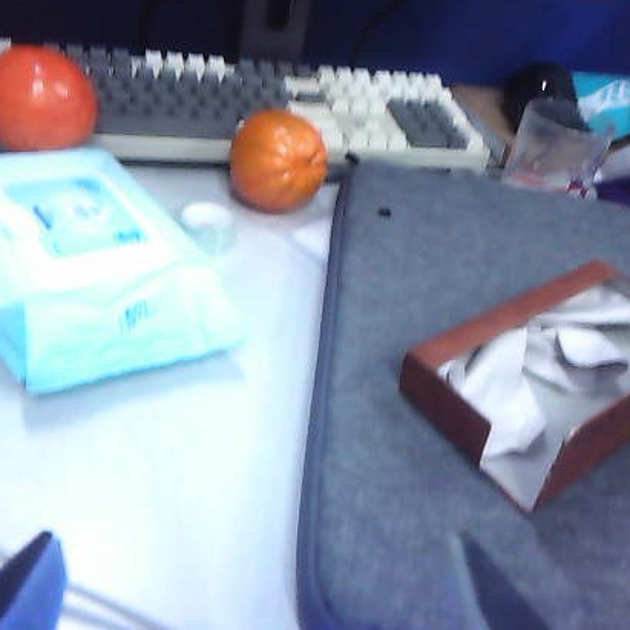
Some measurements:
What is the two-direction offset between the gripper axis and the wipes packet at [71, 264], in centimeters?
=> left: 12.9 cm / down: 10.4 cm
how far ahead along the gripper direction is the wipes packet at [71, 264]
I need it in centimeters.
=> about 26.4 cm
